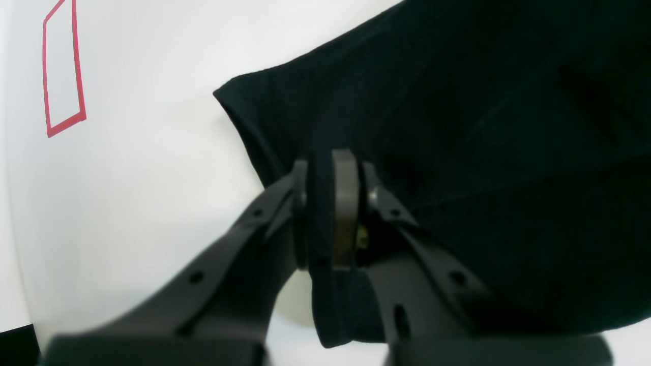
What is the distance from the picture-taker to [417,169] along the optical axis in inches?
5.89

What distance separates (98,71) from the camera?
299 millimetres

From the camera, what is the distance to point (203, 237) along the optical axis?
9.10 inches

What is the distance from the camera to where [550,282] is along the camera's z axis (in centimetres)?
12.5

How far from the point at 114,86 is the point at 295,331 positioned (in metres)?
0.303

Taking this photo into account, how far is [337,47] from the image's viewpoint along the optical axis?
16.5cm

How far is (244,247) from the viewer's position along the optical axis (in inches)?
2.72

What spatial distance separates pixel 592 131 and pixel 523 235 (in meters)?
0.053

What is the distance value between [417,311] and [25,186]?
1.867 ft

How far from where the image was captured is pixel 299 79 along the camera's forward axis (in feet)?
0.573

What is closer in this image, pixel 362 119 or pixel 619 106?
pixel 619 106

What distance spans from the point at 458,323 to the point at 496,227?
0.101 meters

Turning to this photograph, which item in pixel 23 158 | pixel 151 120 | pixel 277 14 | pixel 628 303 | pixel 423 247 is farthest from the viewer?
pixel 23 158

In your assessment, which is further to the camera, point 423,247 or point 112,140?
point 112,140

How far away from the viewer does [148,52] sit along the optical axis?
0.855 feet

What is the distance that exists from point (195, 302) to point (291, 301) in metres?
0.151

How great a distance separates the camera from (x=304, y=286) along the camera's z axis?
0.615 ft

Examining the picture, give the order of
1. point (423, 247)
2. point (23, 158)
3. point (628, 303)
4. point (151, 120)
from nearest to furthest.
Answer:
point (423, 247) < point (628, 303) < point (151, 120) < point (23, 158)

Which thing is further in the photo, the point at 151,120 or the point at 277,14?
the point at 151,120

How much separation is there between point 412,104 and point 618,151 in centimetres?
9.1

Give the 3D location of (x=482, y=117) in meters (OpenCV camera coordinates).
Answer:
(0.075, -0.034, 0.136)

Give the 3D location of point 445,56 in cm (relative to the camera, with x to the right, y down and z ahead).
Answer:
(6.0, -6.8, 14.5)

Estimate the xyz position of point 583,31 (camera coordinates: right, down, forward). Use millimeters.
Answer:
(110, -67, 117)
